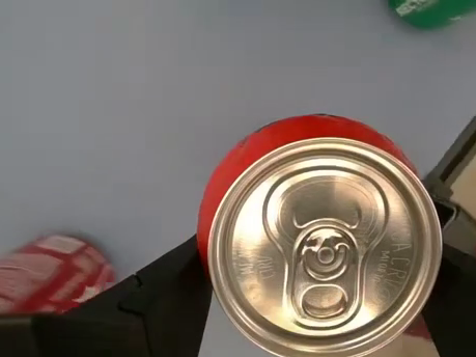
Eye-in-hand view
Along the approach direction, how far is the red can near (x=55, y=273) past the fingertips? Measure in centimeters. About 4.6 cm
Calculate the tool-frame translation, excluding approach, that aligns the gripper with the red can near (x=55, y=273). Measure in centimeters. 12.4 cm left, 4.2 cm down
